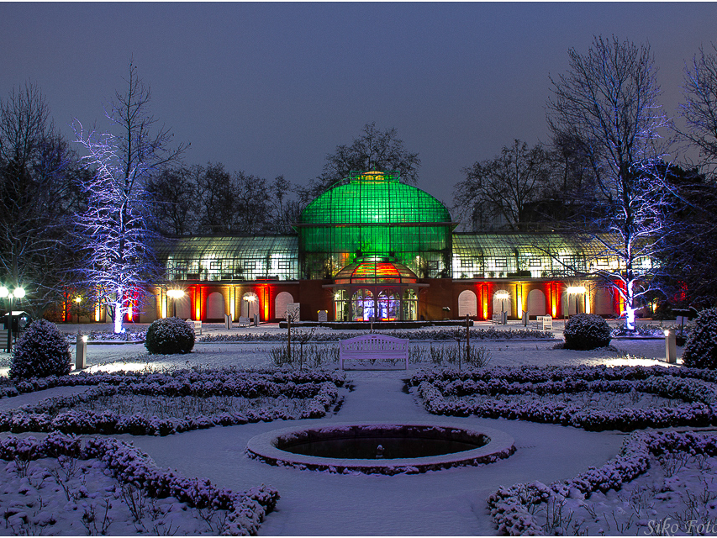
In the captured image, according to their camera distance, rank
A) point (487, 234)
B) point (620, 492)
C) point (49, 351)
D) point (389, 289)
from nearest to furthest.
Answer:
1. point (620, 492)
2. point (49, 351)
3. point (389, 289)
4. point (487, 234)

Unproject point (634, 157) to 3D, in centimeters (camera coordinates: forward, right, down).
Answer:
(2592, 1246, -503)

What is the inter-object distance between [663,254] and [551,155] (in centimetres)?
2412

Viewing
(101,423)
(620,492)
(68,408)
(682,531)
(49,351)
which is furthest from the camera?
(49,351)

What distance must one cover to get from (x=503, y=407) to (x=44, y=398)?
8.99 m

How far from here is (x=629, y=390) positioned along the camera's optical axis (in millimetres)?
12016

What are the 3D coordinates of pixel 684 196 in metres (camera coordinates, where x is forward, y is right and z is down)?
(31.47, 17.95, -4.00)

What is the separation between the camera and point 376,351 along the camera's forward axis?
52.6 ft

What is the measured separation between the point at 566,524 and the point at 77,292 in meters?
29.4

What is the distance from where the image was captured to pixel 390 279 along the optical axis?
121 feet

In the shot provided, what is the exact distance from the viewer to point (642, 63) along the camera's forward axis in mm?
25827

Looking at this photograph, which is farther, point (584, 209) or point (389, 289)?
point (389, 289)

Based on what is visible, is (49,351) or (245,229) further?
(245,229)

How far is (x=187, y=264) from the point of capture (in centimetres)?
4286

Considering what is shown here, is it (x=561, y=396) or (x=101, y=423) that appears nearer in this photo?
(x=101, y=423)

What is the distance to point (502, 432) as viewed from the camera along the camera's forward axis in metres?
8.03

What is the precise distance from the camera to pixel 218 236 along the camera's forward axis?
4517 centimetres

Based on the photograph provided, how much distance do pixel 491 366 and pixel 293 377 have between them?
17.5 ft

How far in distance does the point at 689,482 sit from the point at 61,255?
104ft

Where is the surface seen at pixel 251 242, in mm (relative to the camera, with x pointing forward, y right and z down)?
(44050, -7998, -1986)

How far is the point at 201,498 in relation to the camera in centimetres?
551

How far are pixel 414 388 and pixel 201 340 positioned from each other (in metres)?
15.4

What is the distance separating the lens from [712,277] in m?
25.7
